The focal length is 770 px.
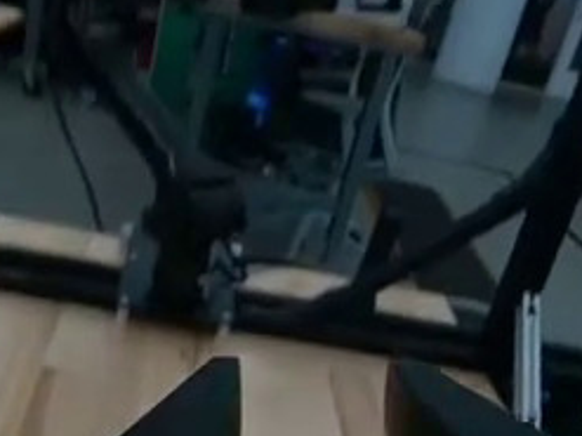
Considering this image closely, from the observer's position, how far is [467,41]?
5478mm

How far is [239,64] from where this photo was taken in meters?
2.958

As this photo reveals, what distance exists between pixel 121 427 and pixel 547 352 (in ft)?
1.705

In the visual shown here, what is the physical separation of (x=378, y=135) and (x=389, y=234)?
1949 millimetres

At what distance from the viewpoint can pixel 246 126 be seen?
9.861ft

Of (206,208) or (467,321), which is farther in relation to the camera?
(467,321)

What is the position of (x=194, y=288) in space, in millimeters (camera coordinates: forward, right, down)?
(810, -104, 76)

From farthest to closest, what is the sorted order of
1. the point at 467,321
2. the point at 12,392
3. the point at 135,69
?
the point at 467,321, the point at 135,69, the point at 12,392

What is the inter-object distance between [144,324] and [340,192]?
203.5 centimetres

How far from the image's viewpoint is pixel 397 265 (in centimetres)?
82.9

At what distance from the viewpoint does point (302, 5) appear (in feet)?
1.836

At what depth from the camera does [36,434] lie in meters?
0.596

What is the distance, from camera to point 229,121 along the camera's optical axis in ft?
9.896

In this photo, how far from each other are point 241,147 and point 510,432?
2972mm

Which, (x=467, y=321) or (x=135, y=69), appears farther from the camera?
(x=467, y=321)

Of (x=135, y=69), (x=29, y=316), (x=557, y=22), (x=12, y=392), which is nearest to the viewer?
(x=12, y=392)

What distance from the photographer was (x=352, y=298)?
2.785 ft

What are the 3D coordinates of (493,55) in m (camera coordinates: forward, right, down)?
(5.494, 1.411, -1.129)

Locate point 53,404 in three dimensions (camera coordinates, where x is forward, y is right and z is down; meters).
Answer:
(0.636, -0.204, 0.160)

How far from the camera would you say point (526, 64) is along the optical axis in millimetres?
5532

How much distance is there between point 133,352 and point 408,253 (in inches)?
12.14

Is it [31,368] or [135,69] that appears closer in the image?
[31,368]

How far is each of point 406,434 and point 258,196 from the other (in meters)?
2.879
